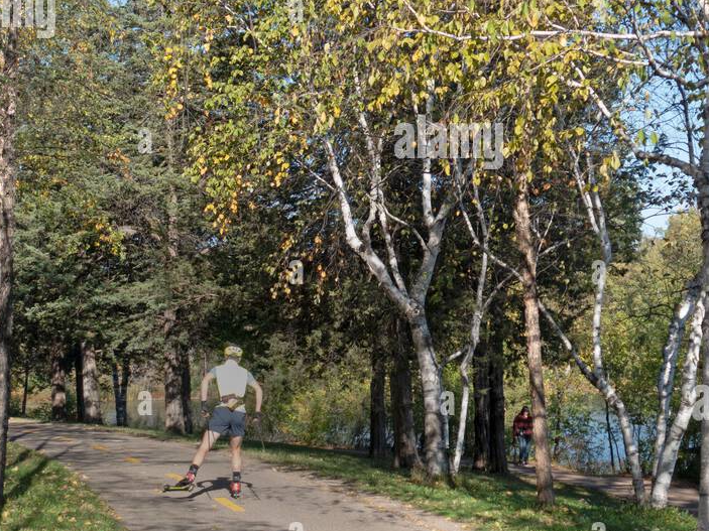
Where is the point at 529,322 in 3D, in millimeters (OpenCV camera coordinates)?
(2881, 945, 16939)

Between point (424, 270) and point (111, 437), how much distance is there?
44.3 ft

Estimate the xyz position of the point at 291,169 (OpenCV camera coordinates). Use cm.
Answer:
(-134, -208, 2258)

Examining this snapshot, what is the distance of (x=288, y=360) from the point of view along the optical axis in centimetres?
2760

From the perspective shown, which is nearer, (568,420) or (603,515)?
(603,515)

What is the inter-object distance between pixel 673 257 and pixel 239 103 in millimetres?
25087

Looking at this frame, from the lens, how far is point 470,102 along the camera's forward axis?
12.6 m

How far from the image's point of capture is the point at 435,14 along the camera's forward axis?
13.6m

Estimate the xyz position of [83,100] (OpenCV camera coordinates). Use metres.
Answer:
(-4.34, -2.67, 16.97)

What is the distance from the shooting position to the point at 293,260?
2297 centimetres

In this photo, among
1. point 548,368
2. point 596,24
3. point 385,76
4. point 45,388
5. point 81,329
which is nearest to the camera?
point 596,24

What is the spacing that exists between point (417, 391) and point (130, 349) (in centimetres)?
1210

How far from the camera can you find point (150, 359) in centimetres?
3220

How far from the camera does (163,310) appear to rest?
30.4 meters

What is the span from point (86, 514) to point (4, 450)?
1499 millimetres

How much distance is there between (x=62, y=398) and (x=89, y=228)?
2008cm

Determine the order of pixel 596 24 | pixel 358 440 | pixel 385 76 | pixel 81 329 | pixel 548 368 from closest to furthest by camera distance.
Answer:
1. pixel 596 24
2. pixel 385 76
3. pixel 548 368
4. pixel 81 329
5. pixel 358 440

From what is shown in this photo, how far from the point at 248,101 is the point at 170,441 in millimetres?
12581

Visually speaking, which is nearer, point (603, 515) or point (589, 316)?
point (603, 515)

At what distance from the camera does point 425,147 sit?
58.7ft

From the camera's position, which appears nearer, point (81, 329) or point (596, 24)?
point (596, 24)

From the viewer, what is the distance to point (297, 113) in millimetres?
17800

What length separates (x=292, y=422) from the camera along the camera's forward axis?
4605cm
